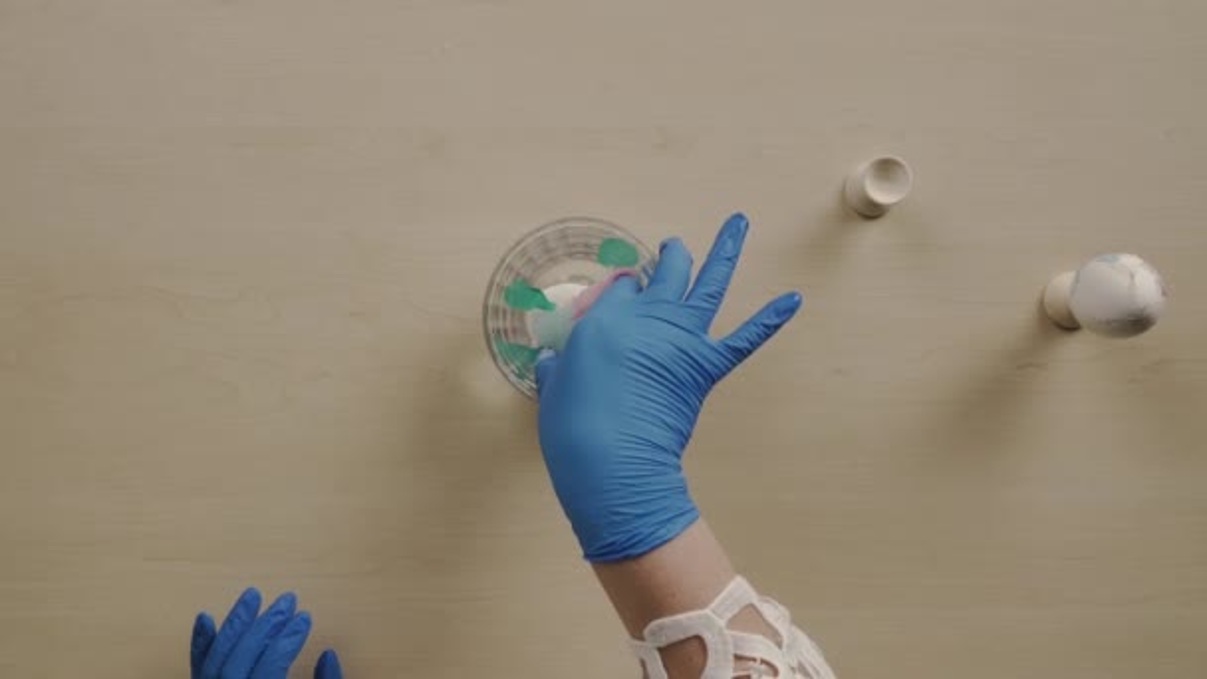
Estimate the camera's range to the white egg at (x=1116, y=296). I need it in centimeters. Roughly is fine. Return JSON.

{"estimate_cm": 57}

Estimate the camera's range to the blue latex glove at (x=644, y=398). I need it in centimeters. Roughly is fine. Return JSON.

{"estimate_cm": 54}

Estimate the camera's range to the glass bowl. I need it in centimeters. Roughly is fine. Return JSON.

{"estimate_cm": 59}

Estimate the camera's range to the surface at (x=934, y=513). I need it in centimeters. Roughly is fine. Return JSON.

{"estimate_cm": 63}

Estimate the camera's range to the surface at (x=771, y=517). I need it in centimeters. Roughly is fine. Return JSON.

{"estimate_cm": 62}

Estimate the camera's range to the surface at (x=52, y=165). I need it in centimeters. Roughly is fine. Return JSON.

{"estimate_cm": 60}

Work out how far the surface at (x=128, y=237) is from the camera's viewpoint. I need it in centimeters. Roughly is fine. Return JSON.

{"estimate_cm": 60}

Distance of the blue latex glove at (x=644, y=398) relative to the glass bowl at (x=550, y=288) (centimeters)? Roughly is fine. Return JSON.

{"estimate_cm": 9}

